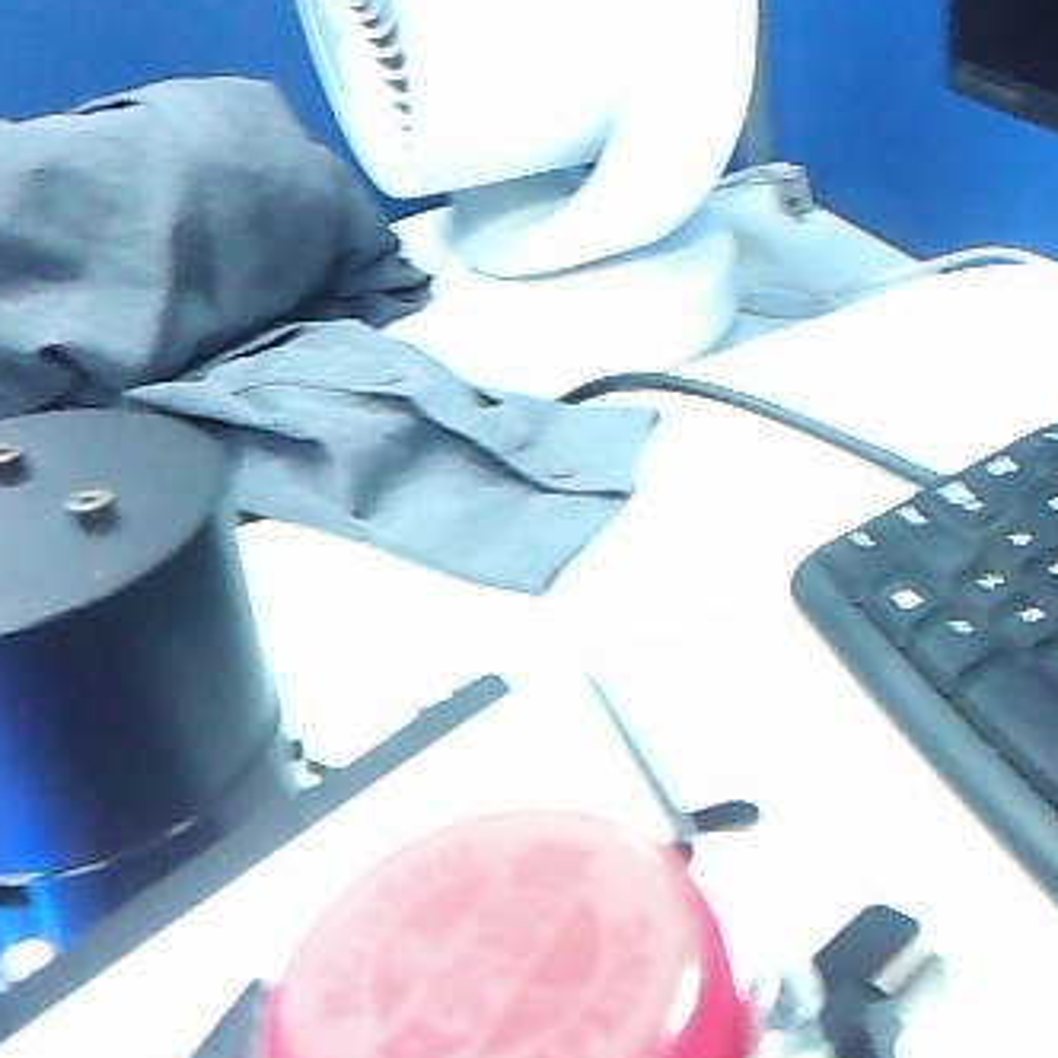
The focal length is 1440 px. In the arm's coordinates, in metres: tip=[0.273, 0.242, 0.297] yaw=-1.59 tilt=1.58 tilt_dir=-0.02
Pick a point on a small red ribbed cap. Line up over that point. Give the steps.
Small red ribbed cap: pixel (508, 1024)
Going straight down, the gripper lands at: (514, 1001)
Error right in the image ≈ 0.001 m
Error up in the image ≈ -0.008 m
Image right, in the arm's axes = (cos(yaw), sin(yaw)) = (cos(-1.59), sin(-1.59)) = (-0.019, -1.000)
Image up, in the arm's axes = (-sin(yaw), cos(yaw)) = (1.000, -0.019)
Move = error right × image right + error up × image up = 0.001 × (-0.019, -1.000) + (-0.008) × (1.000, -0.019) = (-0.008, -0.001) m
New position = tip + move = (0.273, 0.242) + (-0.008, -0.001) = (0.265, 0.241) m
Distance to move = √((-0.008)² + (-0.001)²) = 0.008 m
Lined up before the move (within 0.02 m)? 0.008 < 0.02, so yes
